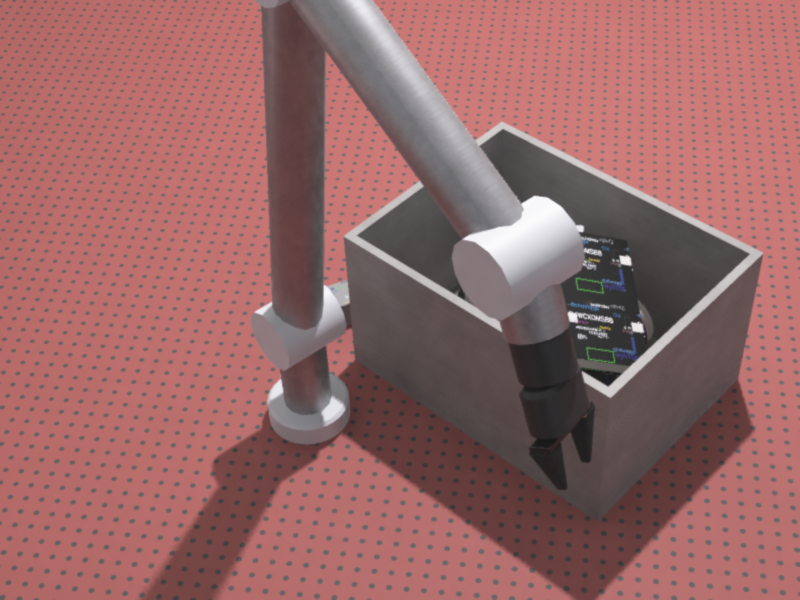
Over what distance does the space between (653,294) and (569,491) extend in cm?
30.8

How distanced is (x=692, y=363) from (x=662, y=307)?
18.2 centimetres

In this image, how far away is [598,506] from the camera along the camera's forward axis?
1.566 metres

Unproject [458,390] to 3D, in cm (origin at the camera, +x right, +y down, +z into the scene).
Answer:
(7.2, 11.1, 164.4)

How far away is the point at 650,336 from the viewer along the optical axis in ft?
5.710

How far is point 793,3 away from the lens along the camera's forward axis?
236.0cm

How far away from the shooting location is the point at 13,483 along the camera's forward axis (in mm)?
1662

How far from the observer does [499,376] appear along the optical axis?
1562 millimetres

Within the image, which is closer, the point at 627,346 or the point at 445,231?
the point at 627,346

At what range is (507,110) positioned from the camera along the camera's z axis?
2170 mm

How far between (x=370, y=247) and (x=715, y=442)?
491 millimetres

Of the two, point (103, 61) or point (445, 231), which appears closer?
point (445, 231)

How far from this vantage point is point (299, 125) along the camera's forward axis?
4.324 ft

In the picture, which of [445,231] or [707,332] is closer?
[707,332]

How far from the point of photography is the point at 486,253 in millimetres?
1129

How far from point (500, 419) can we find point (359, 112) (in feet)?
2.453

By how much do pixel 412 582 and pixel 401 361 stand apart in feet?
0.974

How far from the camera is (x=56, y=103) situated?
7.328 feet

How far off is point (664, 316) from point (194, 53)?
100.7 cm

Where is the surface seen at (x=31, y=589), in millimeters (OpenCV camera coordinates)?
(-425, 334, 1550)

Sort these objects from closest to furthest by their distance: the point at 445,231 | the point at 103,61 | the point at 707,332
the point at 707,332 → the point at 445,231 → the point at 103,61

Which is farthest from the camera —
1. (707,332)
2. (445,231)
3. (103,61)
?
(103,61)

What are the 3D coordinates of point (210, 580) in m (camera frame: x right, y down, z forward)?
(-0.218, 0.323, 1.549)
